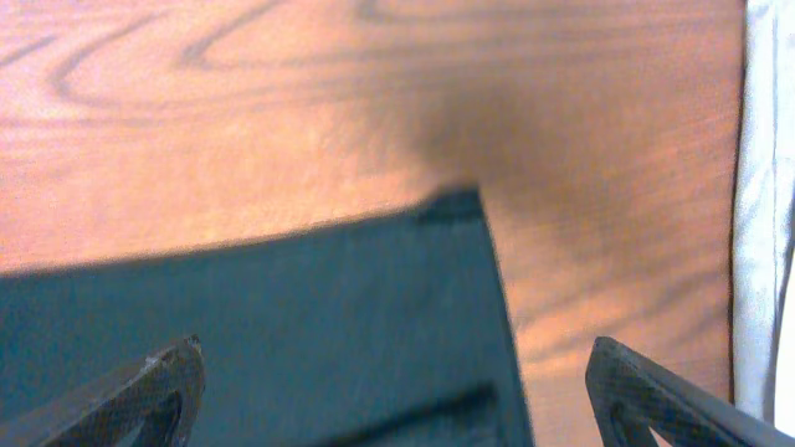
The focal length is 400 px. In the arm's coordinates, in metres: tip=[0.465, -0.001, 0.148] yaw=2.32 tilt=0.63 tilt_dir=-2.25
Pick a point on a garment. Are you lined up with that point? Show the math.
Garment: pixel (765, 168)
Where the gripper would land, going straight down: (420, 327)
Offset right in the picture ≈ 0.205 m
Offset up in the picture ≈ 0.094 m
Picture right, in the arm's axes = (cos(yaw), sin(yaw)) = (cos(2.32), sin(2.32)) = (-0.681, 0.732)
Picture up, in the arm's axes = (-sin(yaw), cos(yaw)) = (-0.732, -0.681)
Move = offset right × picture right + offset up × picture up = 0.205 × (-0.681, 0.732) + 0.094 × (-0.732, -0.681) = (-0.208, 0.086) m
Goal = tip + move = (0.465, -0.001) + (-0.208, 0.086) = (0.257, 0.085) m
Distance to move = √((-0.208)² + 0.086²) = 0.225 m
Lined up (within 0.02 m)? 0.225 ≥ 0.02, so no
